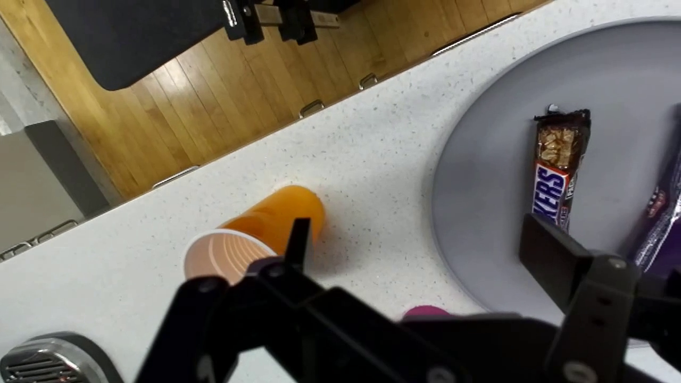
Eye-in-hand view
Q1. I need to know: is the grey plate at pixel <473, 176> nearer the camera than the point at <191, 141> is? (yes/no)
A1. yes

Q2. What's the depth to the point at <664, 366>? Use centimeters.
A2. About 34.4cm from the camera.

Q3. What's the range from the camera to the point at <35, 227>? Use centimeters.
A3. 142.0cm.

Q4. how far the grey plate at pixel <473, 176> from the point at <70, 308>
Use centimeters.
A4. The distance is about 57.8cm.

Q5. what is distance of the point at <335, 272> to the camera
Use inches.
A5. I'd say 15.8in.

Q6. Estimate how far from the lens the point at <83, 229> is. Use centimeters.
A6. It's 48.1cm away.

